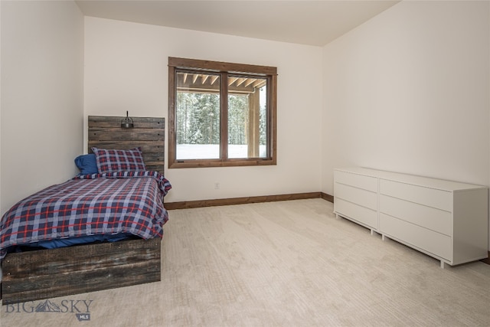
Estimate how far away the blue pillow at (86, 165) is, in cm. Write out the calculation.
Edge pixels: (75, 165), (96, 161)
Real span: about 26.2 cm
Span in the image = sqrt((96 - 75)^2 + (165 - 161)^2) = 21 px
Focal length: about 270 px
Distance from the camera = focal length * real span / span in the image = 270 * 26.2 / 21 = 336.9 cm
